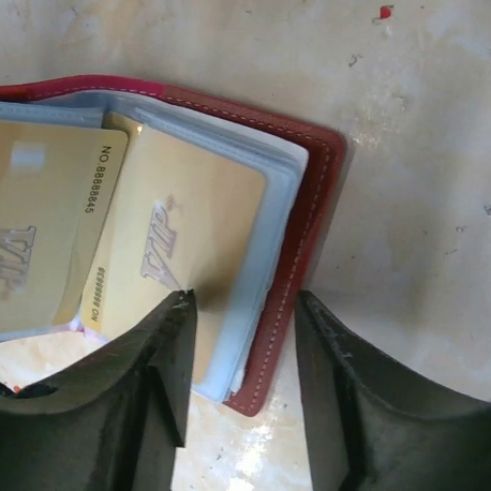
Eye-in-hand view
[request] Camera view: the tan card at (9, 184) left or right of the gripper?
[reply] Left
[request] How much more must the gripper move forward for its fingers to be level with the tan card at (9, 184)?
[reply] Approx. 1.3 cm
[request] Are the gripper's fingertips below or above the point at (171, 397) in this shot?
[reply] Above
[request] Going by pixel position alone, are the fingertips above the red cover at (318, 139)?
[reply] No
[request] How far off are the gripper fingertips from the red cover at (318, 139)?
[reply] Approx. 5.6 cm
